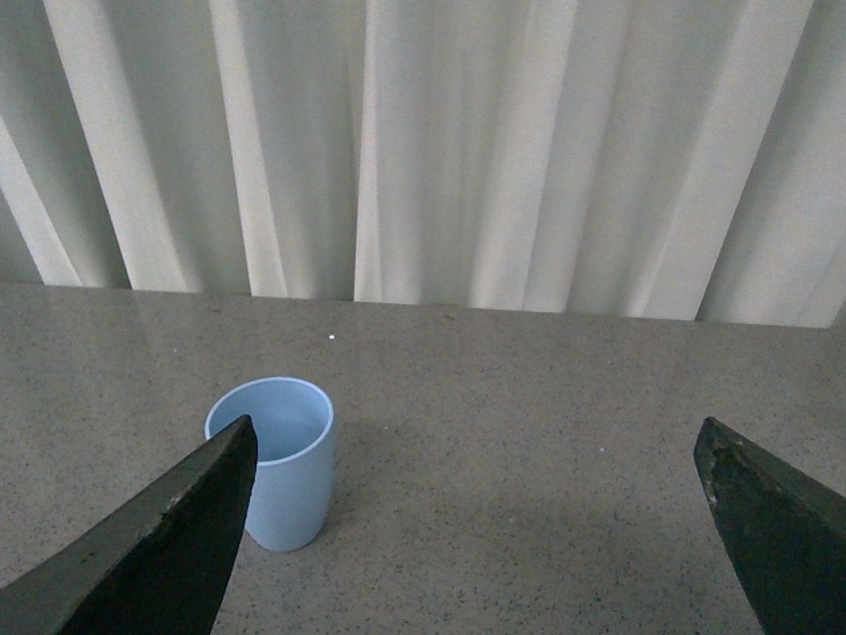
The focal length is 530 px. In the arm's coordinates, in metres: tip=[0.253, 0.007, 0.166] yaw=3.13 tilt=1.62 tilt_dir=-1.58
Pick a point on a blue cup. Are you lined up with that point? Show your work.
Blue cup: at (292, 413)
Spot straight below the gripper: below the image
Gap right in the image ≈ -0.098 m
Gap up in the image ≈ 0.228 m
Image right, in the arm's axes = (cos(yaw), sin(yaw)) = (cos(3.13), sin(3.13)) = (-1.000, 0.012)
Image up, in the arm's axes = (-sin(yaw), cos(yaw)) = (-0.012, -1.000)
Move = gap right × image right + gap up × image up = -0.098 × (-1.000, 0.012) + 0.228 × (-0.012, -1.000) = (0.095, -0.229) m
Target = tip + move = (0.253, 0.007) + (0.095, -0.229) = (0.348, -0.222) m
Distance to move = √(0.095² + (-0.229)²) = 0.248 m
Lined up (within 0.02 m)? 0.248 ≥ 0.02, so no
